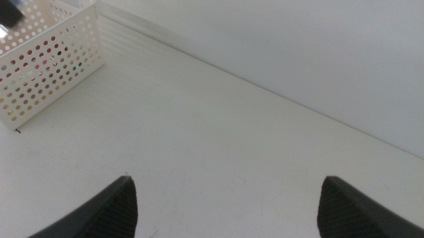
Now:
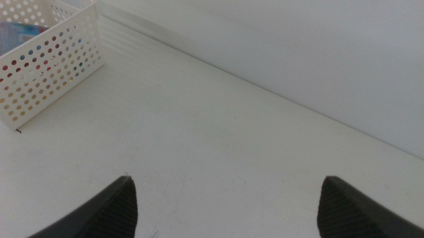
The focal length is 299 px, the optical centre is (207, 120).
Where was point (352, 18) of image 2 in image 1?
[352, 18]
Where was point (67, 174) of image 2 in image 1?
[67, 174]
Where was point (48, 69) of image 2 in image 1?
[47, 68]
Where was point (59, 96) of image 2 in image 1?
[59, 96]
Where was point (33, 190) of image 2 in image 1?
[32, 189]
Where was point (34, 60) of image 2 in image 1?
[33, 60]
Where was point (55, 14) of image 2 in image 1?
[54, 14]
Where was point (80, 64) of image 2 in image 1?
[79, 64]
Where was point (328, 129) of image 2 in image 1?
[328, 129]
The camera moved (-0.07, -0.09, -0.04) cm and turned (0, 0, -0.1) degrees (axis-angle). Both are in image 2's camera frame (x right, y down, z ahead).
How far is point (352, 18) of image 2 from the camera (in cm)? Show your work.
Same point in image 1: (352, 18)
Lens distortion: small
Without the rotation = (352, 18) rotated by (0, 0, 0.1) degrees = (352, 18)
Parallax in x = 352 − 352 = 0 px, too small to triangulate
Estimated depth ≈ 44.4 cm
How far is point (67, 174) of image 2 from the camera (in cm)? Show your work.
Same point in image 1: (67, 174)
Lens distortion: small
Without the rotation = (67, 174) rotated by (0, 0, 0.1) degrees = (67, 174)
Parallax in x = 67 − 67 = 0 px, too small to triangulate
Estimated depth ≈ 48.3 cm
